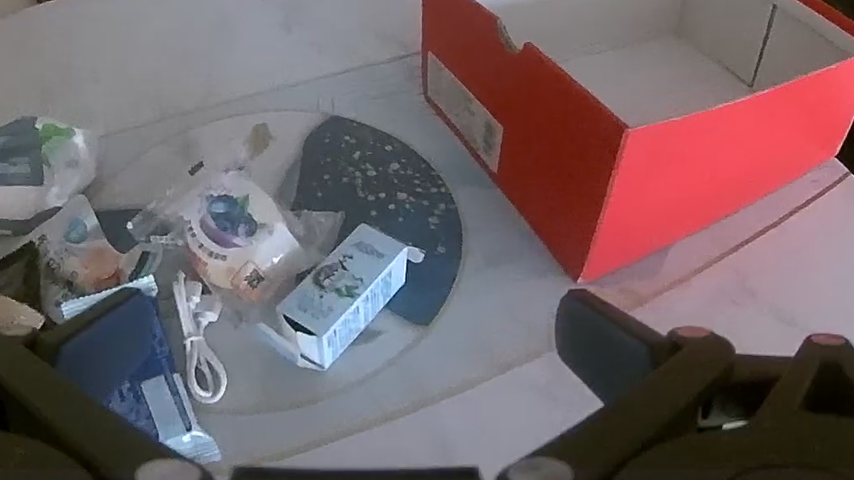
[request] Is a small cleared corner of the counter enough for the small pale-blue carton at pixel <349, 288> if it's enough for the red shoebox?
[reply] Yes
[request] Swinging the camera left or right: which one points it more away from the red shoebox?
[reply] Left
